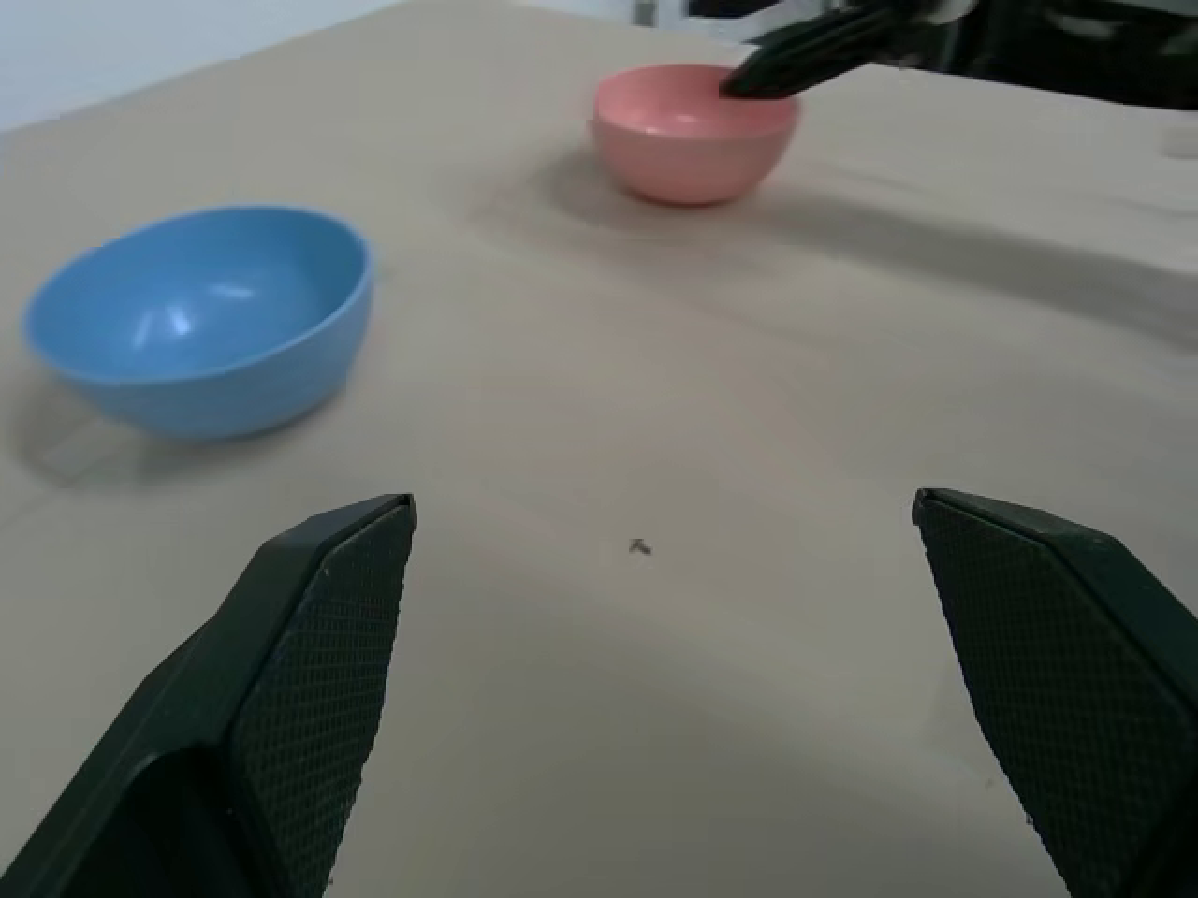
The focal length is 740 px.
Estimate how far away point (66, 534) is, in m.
0.277
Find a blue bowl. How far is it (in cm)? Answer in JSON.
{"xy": [197, 318], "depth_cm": 34.8}
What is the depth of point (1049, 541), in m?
0.076
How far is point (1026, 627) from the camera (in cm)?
7.7
